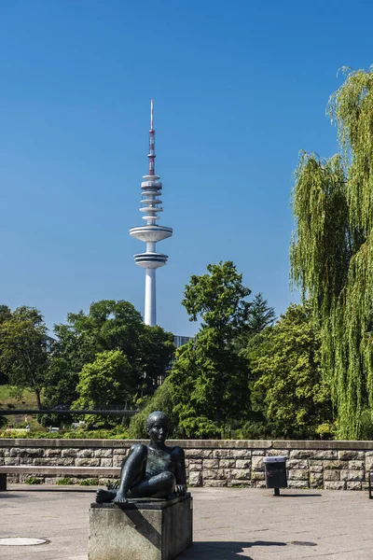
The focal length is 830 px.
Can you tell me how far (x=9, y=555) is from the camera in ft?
28.4

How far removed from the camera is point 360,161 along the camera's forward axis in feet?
63.4

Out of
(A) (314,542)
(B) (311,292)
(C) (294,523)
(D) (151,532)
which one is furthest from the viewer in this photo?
(B) (311,292)

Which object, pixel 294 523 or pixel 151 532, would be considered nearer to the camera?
pixel 151 532

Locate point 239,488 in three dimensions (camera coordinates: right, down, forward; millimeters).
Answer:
(1060, 4194, 16766)

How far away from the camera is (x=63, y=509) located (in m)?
13.2

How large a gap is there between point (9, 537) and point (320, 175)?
12892 millimetres

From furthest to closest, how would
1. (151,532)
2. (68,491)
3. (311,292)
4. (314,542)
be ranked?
(311,292), (68,491), (314,542), (151,532)

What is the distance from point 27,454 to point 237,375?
115 ft

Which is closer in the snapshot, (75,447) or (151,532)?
(151,532)

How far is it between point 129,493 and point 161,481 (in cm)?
36

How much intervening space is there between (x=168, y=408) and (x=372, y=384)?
112 ft

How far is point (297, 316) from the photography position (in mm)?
58688

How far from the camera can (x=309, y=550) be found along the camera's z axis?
30.1ft

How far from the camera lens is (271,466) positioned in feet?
50.3

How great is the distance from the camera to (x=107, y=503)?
27.6 feet

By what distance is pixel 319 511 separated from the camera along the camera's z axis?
42.5ft

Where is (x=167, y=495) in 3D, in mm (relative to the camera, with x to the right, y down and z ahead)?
(-198, 2229, 8641)

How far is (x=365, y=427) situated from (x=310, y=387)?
27.3 meters

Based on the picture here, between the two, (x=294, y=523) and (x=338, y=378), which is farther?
(x=338, y=378)

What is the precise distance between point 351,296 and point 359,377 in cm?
184

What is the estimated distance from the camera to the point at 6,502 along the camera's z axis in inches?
556

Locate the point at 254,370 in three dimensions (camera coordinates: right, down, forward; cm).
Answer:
(468, 623, 5772)
